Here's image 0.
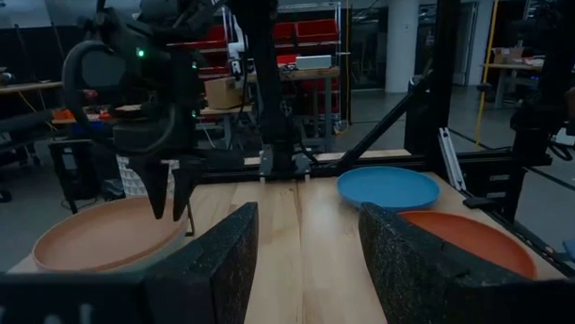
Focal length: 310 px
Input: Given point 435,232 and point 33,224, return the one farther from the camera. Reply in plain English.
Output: For point 435,232 versus point 33,224, the deeper object is point 33,224.
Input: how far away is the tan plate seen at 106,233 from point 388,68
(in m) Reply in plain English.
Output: From point 388,68 to the tan plate seen at 106,233 it is 5.04 m.
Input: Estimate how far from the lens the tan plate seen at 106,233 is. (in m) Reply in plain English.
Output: The tan plate seen at 106,233 appears at a camera distance of 0.47 m.
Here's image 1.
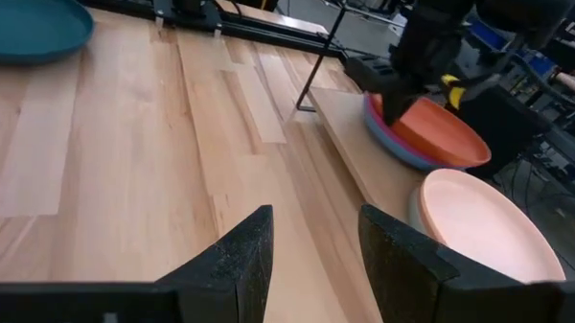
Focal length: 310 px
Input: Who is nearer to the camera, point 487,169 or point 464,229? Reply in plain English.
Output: Measured from the camera, the closer of point 487,169 and point 464,229 is point 464,229.
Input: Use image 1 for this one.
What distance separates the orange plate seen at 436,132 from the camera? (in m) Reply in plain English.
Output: The range from the camera to the orange plate seen at 436,132 is 0.51 m.
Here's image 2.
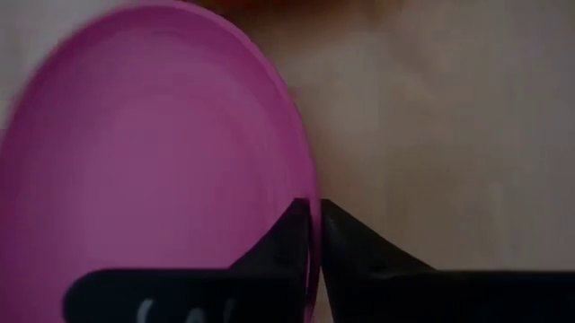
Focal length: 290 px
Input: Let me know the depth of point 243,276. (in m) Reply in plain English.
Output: Point 243,276 has a depth from the camera of 0.04 m.
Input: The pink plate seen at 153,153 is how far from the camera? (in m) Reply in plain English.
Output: The pink plate seen at 153,153 is at a depth of 0.15 m.
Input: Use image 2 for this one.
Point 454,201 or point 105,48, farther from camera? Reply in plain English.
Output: Of point 454,201 and point 105,48, the one farther from the camera is point 105,48.
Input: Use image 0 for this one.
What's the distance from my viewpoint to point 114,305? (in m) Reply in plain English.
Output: From where the picture was taken, point 114,305 is about 0.03 m away.
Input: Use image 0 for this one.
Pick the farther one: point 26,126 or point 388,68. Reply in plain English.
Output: Of point 26,126 and point 388,68, the camera is farther from point 388,68.
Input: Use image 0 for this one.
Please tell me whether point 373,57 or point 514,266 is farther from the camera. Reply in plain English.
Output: Between point 373,57 and point 514,266, the more distant from the lens is point 373,57.
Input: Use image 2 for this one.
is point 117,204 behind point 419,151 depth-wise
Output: yes
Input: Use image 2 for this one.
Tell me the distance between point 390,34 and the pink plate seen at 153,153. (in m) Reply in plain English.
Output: In the real scene, point 390,34 and the pink plate seen at 153,153 are separated by 0.13 m, point to point.
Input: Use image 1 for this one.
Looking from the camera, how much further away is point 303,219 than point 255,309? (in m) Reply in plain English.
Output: Seen from the camera, point 303,219 lies further off than point 255,309 by about 0.30 m.
